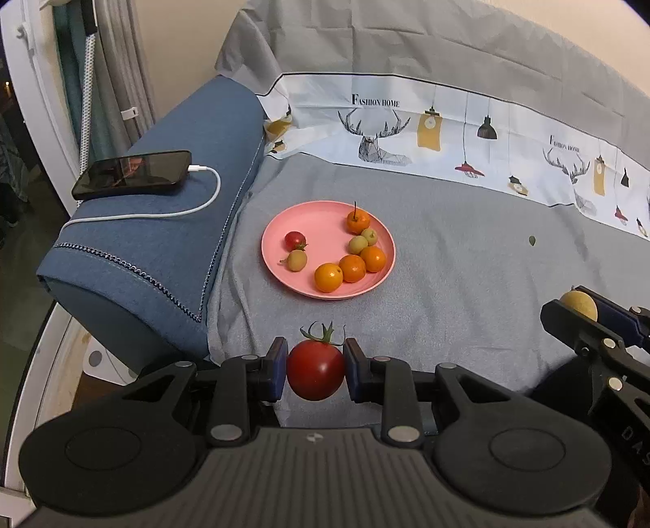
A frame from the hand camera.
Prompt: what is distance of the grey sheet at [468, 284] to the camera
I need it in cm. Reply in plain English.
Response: The grey sheet at [468, 284] is at a depth of 43.6 centimeters.

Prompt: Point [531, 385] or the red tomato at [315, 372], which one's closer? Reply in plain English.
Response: Of the red tomato at [315, 372] and point [531, 385], the shallower in depth is the red tomato at [315, 372].

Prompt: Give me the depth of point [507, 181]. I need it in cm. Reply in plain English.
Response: From the viewpoint of this photo, point [507, 181] is 62.9 centimeters away.

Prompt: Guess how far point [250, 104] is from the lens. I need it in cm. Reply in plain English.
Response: The camera sees point [250, 104] at a depth of 56.7 centimeters.

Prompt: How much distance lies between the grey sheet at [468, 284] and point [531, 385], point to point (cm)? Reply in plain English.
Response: A straight line from the grey sheet at [468, 284] to point [531, 385] would be 19.0 centimeters long.

